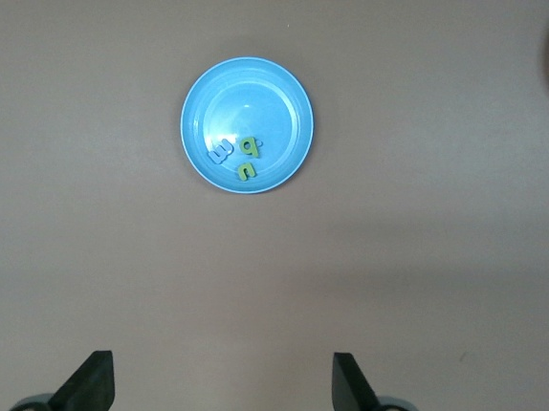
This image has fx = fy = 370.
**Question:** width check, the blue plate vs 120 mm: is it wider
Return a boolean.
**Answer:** True

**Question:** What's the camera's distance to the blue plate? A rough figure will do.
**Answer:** 569 mm.

